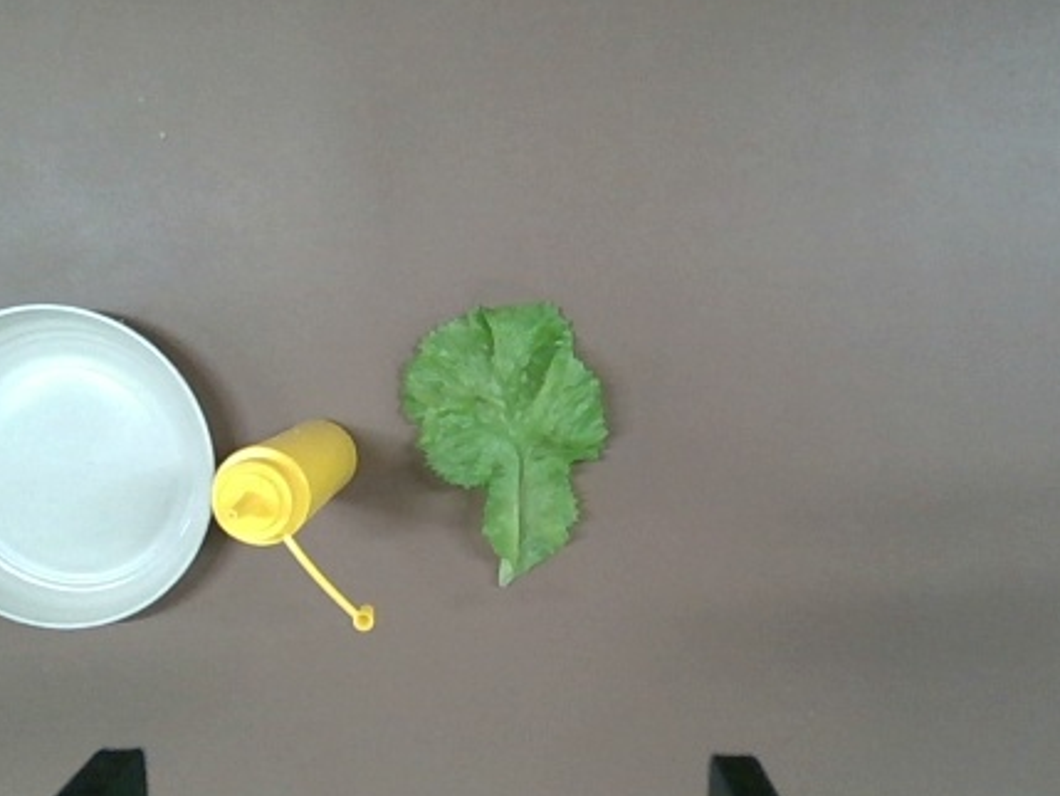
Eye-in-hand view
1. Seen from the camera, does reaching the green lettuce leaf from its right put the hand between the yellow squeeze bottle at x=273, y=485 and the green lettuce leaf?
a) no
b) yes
a)
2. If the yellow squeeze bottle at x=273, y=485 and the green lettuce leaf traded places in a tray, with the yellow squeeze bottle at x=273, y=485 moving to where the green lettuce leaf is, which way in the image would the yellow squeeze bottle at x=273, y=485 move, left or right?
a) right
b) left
a)
